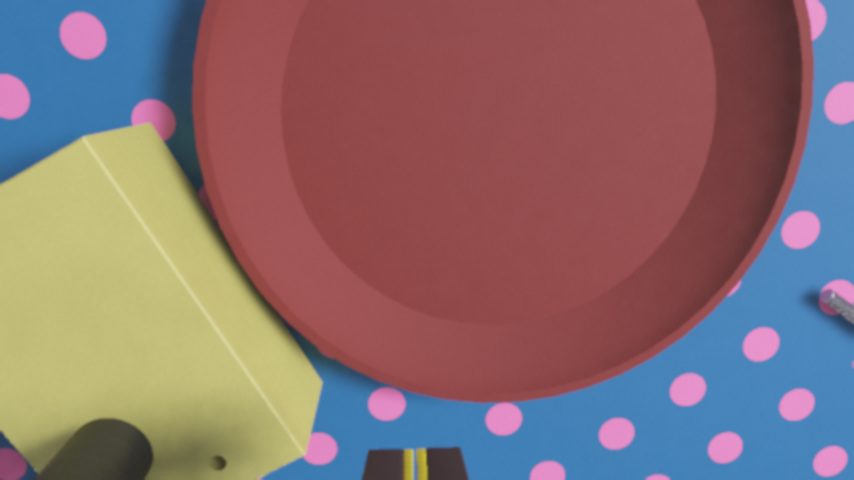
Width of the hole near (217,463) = 0.5 cm
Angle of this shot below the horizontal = 74 deg
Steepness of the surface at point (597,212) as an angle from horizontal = 0 deg
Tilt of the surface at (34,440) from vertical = 90 deg
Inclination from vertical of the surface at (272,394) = 1 deg
